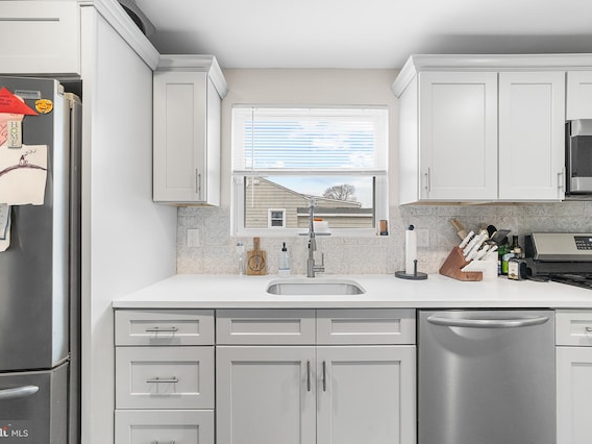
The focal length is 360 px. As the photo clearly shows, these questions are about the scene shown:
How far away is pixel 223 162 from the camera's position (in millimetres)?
2386

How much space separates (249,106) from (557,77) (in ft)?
5.84

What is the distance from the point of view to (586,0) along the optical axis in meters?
1.71

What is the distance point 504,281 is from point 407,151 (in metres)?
0.94

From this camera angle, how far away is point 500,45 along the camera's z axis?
6.96ft

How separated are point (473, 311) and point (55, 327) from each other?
1678 millimetres

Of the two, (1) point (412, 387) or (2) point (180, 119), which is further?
(2) point (180, 119)

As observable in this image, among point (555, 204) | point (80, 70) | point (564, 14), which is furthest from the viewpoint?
point (555, 204)

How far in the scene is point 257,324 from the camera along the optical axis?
1.58 metres

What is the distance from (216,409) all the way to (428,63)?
203cm

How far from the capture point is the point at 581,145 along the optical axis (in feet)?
6.31

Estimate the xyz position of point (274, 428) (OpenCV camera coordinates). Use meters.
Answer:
(-0.09, 0.90, 1.56)

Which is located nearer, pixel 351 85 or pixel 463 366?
pixel 463 366

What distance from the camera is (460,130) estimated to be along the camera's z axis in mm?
1974

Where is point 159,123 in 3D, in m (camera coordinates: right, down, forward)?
(-0.75, -0.54, 1.97)

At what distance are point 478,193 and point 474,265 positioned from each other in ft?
1.38

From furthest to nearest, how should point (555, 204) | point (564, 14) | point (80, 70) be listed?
point (555, 204) → point (564, 14) → point (80, 70)

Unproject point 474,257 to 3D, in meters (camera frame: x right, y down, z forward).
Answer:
(1.05, 0.21, 2.11)

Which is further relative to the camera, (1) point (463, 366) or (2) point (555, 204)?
(2) point (555, 204)

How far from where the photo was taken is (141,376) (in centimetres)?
155

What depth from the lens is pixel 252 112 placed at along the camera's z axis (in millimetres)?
2406

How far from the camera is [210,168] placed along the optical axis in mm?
2079

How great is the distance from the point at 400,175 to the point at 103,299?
5.95ft
